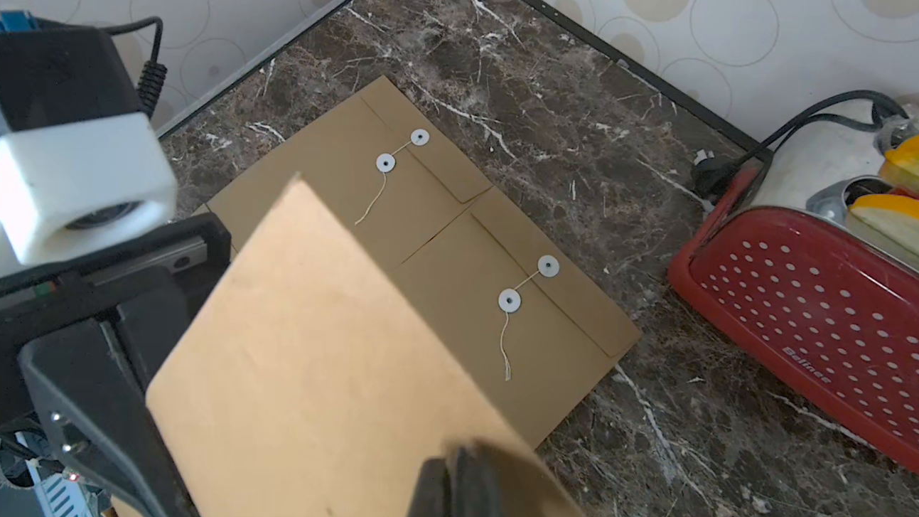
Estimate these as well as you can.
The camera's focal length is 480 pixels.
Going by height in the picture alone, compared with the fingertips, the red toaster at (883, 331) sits higher.
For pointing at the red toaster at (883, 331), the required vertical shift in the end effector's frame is down.
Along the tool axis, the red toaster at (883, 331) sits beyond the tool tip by 22.0 centimetres.
